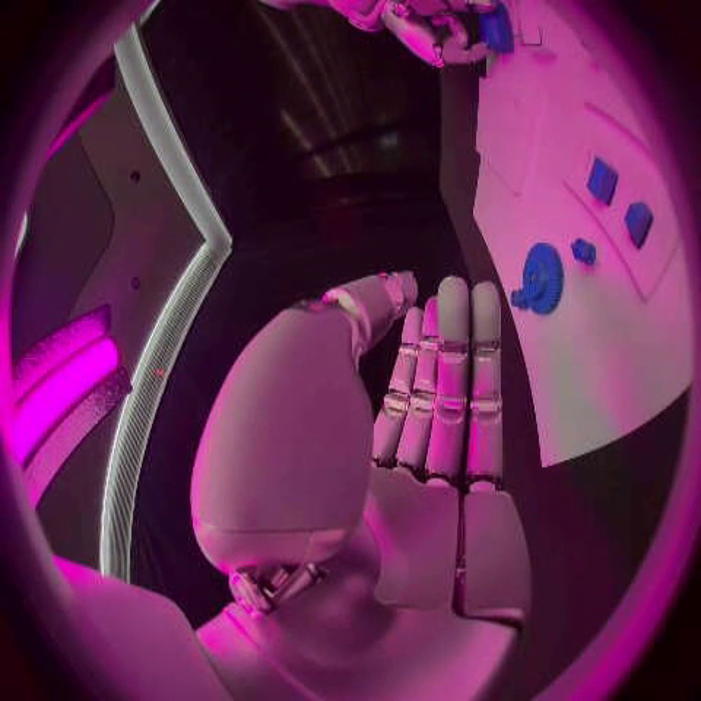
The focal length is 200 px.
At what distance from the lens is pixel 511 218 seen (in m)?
0.197

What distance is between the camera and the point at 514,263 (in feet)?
0.706
